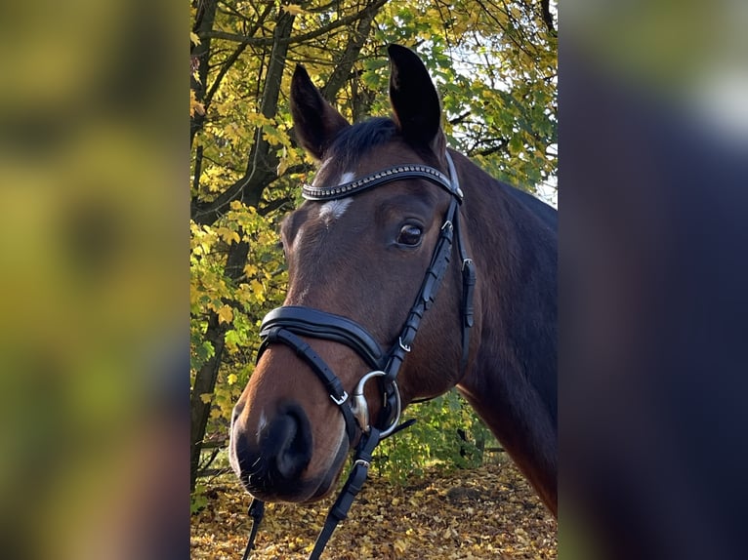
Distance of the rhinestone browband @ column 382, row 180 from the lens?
1816 millimeters
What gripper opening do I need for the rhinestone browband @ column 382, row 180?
21 millimeters
